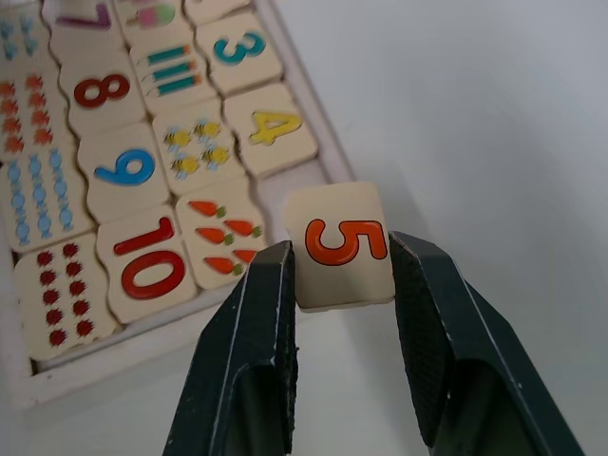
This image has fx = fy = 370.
Need the camera-distance difference: the surface at <96, 75> minus the surface at <107, 401>.
1.2 inches
How far from the camera would you say the surface at <17, 47> is?
6.0 inches
Depth to the surface at <379, 214>, please.
4.0 inches
Identify whichever of the surface at <262, 64> and the surface at <472, 328> lies farther from the camera.
The surface at <262, 64>
Judge whether the surface at <118, 325> lies more than 10 inches away from the camera. Write 1 for yes and 0 for no.
0
how far is it the surface at <17, 47> to the surface at <262, 64>
4.0 inches
So how far is the surface at <472, 328> from the surface at <118, 325>?
4.3 inches
Estimate how far the surface at <96, 75> lies from the surface at <379, 214> in the physical scene.
5.1 inches
